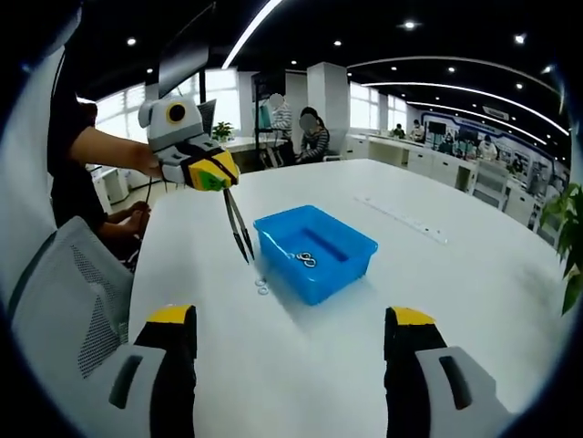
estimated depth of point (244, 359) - 16 centimeters
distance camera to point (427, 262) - 28 centimeters
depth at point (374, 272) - 27 centimeters
